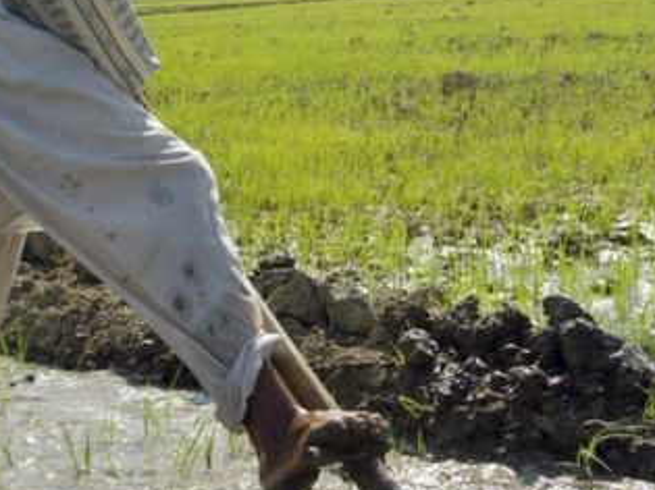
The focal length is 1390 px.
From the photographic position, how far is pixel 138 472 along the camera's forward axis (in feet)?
11.4

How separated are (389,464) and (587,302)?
4.55 feet

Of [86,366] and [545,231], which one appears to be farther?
[545,231]

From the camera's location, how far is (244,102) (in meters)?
11.5

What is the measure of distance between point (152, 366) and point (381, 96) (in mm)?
7416

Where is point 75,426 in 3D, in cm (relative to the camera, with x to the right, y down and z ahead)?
(-70, 51, 386)

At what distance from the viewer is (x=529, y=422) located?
344 centimetres

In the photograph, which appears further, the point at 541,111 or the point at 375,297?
the point at 541,111

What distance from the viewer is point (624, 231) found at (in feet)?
19.3

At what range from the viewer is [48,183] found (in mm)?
2511

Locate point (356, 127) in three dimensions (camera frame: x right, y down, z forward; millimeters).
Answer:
(202, -809, 9589)

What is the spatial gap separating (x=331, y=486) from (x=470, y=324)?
785 millimetres

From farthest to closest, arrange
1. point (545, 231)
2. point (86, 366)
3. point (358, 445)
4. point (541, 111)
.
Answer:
point (541, 111), point (545, 231), point (86, 366), point (358, 445)

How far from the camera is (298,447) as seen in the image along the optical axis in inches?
89.7

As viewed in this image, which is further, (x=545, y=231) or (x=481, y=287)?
(x=545, y=231)

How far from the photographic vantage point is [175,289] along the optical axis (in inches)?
94.6

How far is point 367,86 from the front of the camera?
41.0 ft

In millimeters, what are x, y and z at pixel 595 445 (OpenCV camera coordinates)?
(641, 479, 3281)

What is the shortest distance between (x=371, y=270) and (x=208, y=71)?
9940mm

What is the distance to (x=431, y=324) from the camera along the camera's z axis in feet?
13.1

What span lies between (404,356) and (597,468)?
2.23 ft

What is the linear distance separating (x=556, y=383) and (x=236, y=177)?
4.03 m

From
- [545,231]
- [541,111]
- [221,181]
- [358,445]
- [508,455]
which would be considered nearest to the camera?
[358,445]
